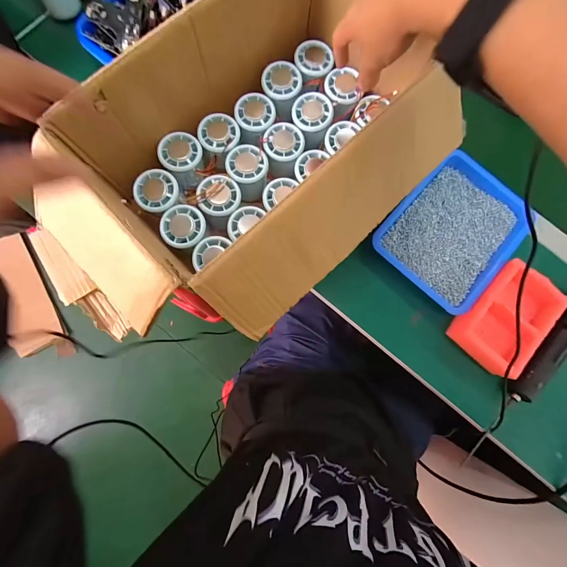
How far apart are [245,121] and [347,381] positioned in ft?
1.45

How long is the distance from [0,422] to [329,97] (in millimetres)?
496

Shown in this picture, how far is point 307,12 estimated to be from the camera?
0.41 m

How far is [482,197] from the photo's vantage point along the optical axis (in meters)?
0.46

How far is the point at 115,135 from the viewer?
1.084 feet

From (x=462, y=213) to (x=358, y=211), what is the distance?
0.834 ft

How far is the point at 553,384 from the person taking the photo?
50.5 centimetres

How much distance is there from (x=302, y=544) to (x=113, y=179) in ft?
1.46

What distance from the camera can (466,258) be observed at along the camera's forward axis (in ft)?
1.43

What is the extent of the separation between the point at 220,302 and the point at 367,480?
0.26 meters

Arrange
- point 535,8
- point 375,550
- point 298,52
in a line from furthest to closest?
point 298,52 > point 375,550 > point 535,8

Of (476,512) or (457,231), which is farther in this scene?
(476,512)

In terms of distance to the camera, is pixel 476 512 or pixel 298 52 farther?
pixel 476 512

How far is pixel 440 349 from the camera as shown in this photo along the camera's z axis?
1.388ft

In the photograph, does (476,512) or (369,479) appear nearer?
(369,479)

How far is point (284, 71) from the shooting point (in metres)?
0.40

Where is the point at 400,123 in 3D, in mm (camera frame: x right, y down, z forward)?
(115, -158, 278)

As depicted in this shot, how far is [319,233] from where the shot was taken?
0.29 meters

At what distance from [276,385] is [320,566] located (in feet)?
0.78

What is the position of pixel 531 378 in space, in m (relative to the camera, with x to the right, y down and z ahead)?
(0.348, 0.134, 0.395)

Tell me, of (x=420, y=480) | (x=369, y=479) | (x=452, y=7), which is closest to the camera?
(x=452, y=7)

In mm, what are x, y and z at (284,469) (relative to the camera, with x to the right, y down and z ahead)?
(1, 194, 295)

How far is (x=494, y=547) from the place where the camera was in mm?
521
